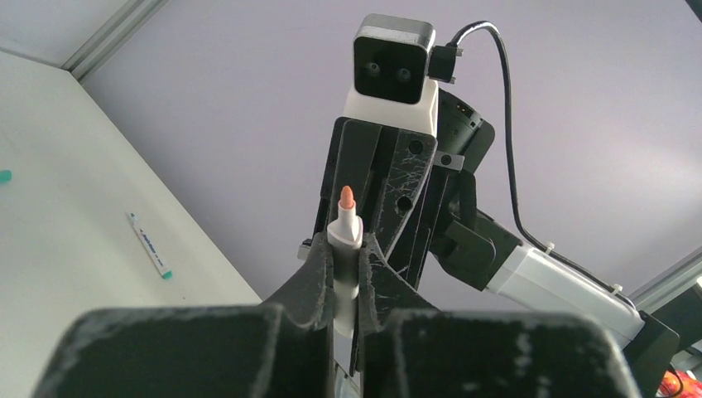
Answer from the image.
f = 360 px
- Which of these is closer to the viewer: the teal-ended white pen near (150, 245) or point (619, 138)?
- The teal-ended white pen near (150, 245).
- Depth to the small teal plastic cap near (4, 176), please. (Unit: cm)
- 38.1 cm.
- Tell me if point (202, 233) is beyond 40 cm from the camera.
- Yes.
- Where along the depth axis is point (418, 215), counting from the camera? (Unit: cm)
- 20.4 cm.
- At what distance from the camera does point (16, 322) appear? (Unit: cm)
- 30.2 cm.
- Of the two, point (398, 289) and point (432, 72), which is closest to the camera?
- Point (398, 289).
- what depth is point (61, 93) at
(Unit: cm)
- 57.6 cm.
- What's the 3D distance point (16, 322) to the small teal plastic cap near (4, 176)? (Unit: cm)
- 17.7 cm.
